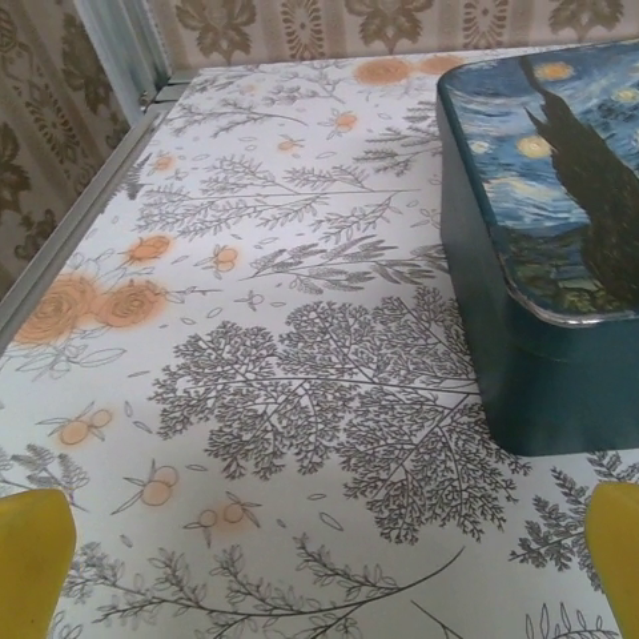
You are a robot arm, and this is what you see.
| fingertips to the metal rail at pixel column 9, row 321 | 9.6 in |
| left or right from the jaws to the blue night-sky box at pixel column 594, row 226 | Right |
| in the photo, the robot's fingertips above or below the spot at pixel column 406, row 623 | Above |
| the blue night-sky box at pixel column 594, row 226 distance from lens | 5.2 in |
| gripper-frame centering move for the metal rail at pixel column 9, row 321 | Left by 6.5 in, down by 1.9 in |
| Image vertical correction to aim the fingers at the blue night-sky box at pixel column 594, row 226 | Up |
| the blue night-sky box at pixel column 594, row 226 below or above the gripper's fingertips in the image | Above |
